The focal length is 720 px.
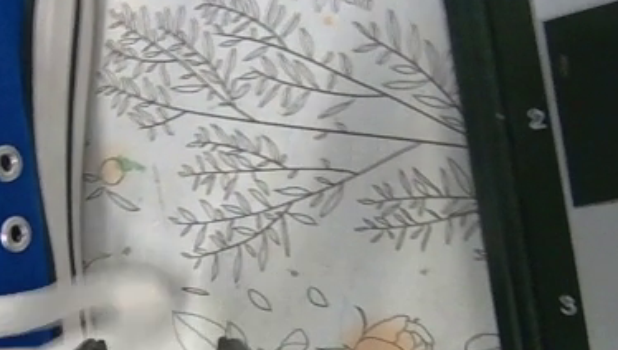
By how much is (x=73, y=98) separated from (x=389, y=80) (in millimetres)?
82

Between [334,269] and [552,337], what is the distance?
53mm

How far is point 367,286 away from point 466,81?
0.053 metres

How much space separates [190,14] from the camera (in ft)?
0.637

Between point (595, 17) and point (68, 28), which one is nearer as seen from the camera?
point (595, 17)

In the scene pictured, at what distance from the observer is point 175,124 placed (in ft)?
0.638

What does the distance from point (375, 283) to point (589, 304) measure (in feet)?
0.160

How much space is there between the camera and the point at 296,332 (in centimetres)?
18.1

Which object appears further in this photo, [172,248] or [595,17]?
[172,248]

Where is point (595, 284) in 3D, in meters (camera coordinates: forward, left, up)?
(0.142, -0.051, -0.021)

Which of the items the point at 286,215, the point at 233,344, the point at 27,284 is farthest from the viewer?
the point at 286,215

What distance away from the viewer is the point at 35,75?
0.570 feet

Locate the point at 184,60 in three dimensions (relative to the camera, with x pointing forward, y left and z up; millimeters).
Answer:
(194, 34, 31)

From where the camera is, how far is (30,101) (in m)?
0.171

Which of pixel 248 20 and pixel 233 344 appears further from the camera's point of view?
pixel 248 20

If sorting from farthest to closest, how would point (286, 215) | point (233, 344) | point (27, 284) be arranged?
point (286, 215), point (27, 284), point (233, 344)

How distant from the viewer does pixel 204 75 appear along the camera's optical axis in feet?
0.631

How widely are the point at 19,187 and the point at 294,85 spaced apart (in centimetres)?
7.2

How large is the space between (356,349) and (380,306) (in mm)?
12

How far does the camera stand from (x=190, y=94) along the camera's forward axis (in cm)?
19.3

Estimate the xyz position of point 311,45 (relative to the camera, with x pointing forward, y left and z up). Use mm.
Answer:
(183, 0, 31)

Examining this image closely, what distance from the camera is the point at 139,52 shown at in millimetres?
199

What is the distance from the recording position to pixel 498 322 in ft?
0.483
